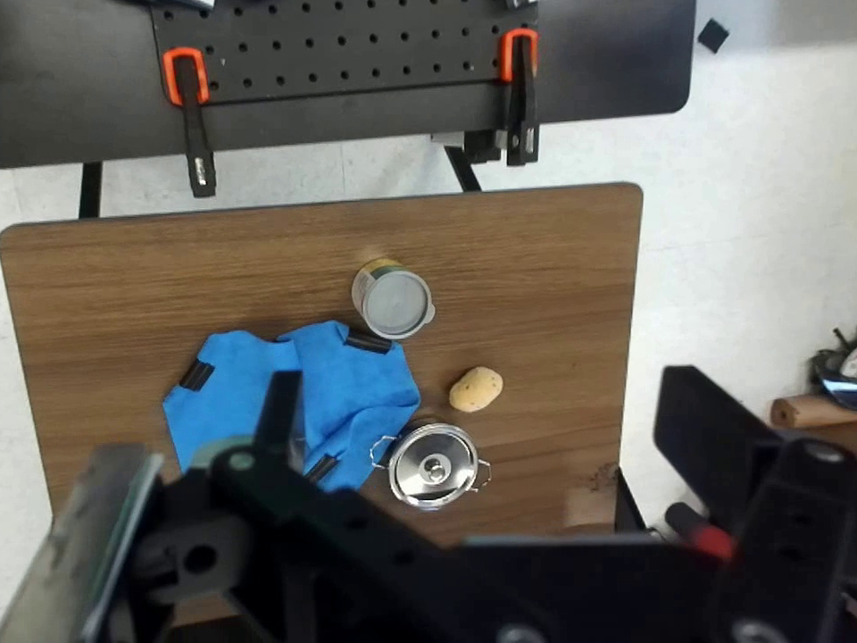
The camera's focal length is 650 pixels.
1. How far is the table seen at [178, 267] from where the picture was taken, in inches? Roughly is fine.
It's roughly 25 inches from the lens.
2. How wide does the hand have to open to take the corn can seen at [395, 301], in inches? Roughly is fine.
My estimate is 3 inches.
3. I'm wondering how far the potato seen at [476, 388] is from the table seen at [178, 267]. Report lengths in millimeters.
Straight line: 336 millimeters.
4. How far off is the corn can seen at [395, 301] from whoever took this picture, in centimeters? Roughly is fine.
Roughly 63 centimeters from the viewpoint.
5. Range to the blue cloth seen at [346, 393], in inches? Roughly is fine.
28 inches, roughly.
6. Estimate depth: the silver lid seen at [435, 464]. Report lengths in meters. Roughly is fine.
I'd say 0.72 meters.
